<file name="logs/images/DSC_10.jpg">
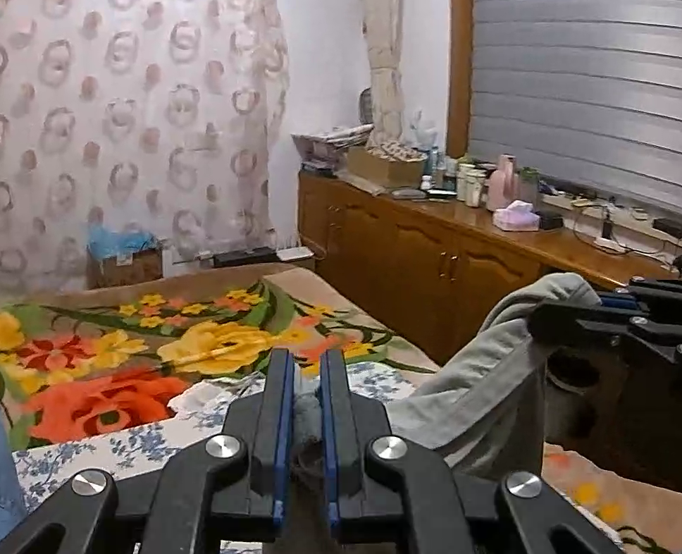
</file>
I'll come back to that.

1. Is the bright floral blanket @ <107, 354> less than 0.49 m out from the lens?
no
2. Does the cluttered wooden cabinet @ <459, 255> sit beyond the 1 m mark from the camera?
yes
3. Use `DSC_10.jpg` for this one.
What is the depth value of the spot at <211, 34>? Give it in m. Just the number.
1.79
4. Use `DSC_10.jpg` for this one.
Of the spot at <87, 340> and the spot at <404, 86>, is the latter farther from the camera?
yes
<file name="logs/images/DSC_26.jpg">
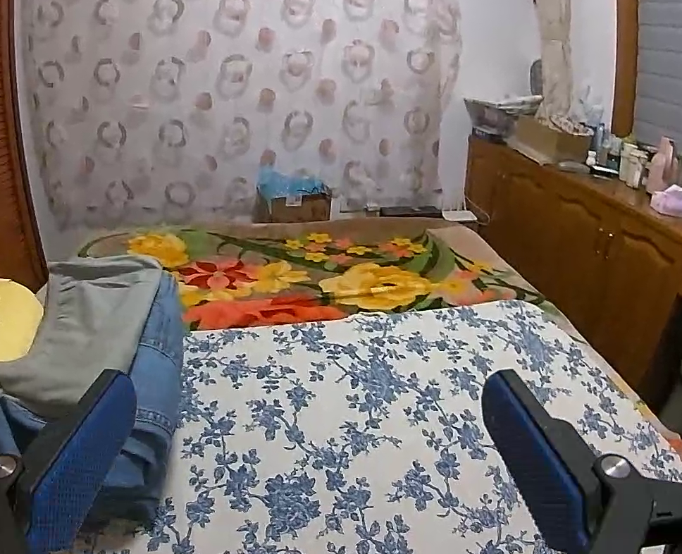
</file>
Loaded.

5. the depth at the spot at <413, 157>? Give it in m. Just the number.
2.21
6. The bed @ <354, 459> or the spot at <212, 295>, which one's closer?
bed @ <354, 459>
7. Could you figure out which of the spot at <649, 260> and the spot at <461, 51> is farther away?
spot at <461, 51>
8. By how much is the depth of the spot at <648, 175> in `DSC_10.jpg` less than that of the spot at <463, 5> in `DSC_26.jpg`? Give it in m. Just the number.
0.59
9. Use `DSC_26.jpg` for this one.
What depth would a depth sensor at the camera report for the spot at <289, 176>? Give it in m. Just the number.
2.12
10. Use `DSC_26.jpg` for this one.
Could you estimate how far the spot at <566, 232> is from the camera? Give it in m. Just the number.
1.62
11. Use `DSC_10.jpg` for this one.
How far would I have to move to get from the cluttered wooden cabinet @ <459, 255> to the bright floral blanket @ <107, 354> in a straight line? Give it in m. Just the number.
1.22
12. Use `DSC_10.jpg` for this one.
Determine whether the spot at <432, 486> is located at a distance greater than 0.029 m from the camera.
yes
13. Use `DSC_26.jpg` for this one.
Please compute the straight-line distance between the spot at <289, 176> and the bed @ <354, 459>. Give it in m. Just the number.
1.89
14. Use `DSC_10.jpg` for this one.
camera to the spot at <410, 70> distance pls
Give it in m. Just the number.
2.04
